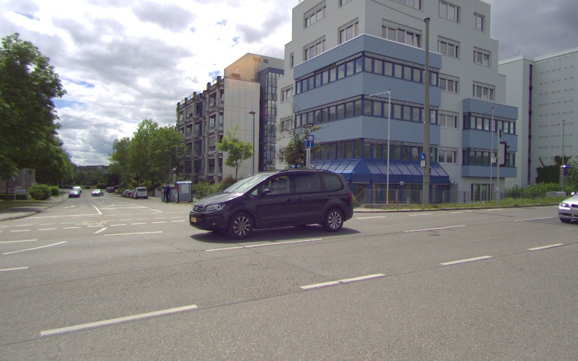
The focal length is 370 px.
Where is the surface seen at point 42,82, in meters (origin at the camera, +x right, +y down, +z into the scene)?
(-15.74, -6.06, 22.62)

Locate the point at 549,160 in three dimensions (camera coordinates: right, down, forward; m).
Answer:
(37.21, -2.80, 54.23)

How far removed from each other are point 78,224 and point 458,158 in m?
38.5

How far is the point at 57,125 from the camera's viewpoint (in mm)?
30611

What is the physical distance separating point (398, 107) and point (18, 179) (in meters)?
66.9

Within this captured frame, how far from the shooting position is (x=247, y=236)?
9.21 m

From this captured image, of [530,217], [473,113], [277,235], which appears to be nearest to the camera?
[277,235]

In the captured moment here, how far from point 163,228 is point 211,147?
51324 millimetres

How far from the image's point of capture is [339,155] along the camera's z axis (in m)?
34.7

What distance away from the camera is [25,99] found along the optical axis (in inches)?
833

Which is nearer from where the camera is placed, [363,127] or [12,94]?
[12,94]

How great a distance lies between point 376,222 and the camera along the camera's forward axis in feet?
40.2

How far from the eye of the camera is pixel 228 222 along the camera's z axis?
9141 millimetres

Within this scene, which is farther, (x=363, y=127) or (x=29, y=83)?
(x=363, y=127)

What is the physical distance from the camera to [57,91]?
23446 mm

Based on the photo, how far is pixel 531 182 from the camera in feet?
154

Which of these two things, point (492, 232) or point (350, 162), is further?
point (350, 162)

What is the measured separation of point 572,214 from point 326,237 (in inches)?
438

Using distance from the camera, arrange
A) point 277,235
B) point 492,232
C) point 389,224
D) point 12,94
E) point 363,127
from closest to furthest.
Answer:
point 277,235 → point 492,232 → point 389,224 → point 12,94 → point 363,127

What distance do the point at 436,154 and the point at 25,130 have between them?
36018 mm

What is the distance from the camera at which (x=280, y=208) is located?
9.68m

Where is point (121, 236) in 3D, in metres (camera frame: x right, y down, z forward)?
(-4.11, 1.31, 8.84)

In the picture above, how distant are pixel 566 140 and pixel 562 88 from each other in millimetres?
7121
